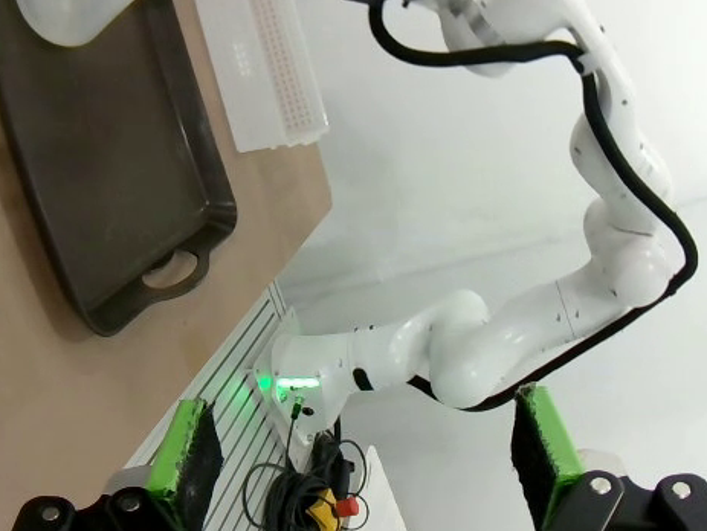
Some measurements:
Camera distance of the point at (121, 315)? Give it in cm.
41.2 centimetres
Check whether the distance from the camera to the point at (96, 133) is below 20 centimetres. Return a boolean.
False
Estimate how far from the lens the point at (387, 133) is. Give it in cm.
173.6 centimetres
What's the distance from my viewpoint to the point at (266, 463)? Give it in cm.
94.0 centimetres
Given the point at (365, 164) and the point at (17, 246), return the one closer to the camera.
The point at (17, 246)
